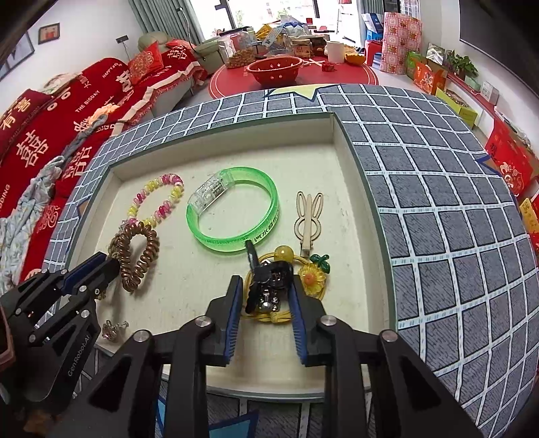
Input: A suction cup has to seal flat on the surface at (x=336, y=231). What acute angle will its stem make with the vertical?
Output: 1°.
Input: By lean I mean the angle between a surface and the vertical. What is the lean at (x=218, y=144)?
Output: 11°.
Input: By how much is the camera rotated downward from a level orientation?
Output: 56°.
